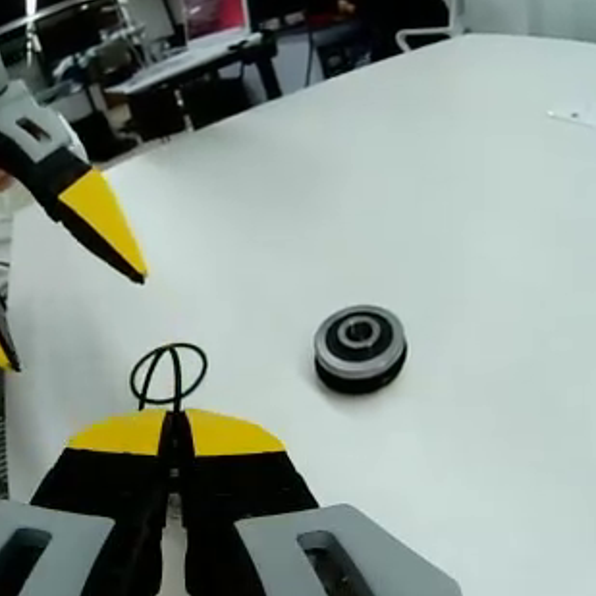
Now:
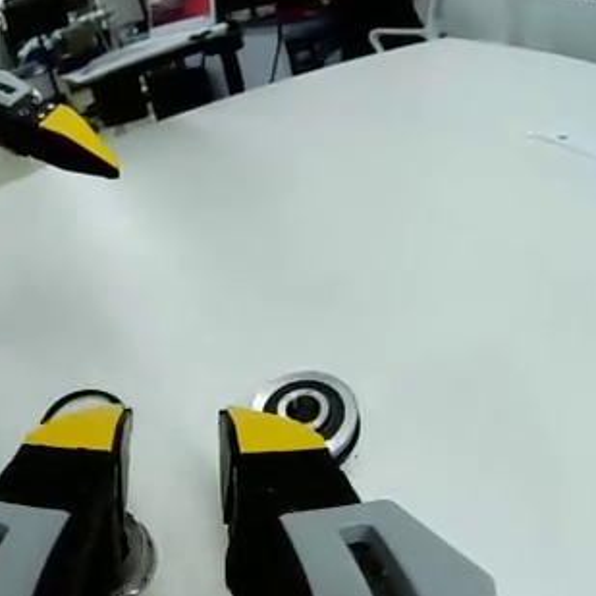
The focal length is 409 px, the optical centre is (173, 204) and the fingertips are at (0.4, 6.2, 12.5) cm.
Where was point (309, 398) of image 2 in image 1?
[364, 324]
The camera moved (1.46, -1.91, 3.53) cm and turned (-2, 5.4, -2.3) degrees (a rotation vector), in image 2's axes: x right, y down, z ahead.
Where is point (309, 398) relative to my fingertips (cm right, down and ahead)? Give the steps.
In image 1: (364, 324)
Lens distortion: large, but it mostly cancels out here
Without the rotation = (364, 324) rotated by (2, -5.4, 2.3) degrees = (313, 311)
Shift in y = 311 − 398 = -87 px
Pixels from centre = 311 − 204 = 107 px
Depth = (focal length × move down − pixels from centre × move ahead) / shift = (409 × (-1.91) − 107 × 3.53) / (-87) = (-781.19 − 377.71) / (-87) = -1158.9 / (-87) = 13.3 cm
Right of the camera ≈ 5.0 cm
Down from the camera ≈ 7.2 cm
From the fingertips = (right, down, depth) − fingertips = (5.0, 7.2, 13.3) − (0.4, 6.2, 12.5) = (4.6, 1.0, 0.8) cm
Would the fingertips close on that exact spot? maybe
